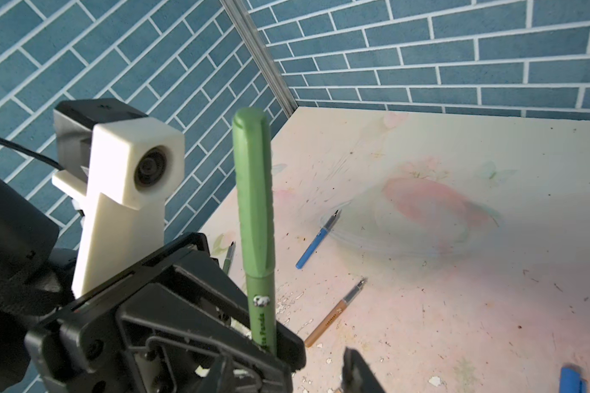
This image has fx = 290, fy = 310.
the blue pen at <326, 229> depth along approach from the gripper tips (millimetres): 380
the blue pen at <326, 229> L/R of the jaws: right
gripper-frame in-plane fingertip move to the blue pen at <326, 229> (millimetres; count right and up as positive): (81, -188)
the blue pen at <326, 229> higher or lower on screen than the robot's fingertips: higher
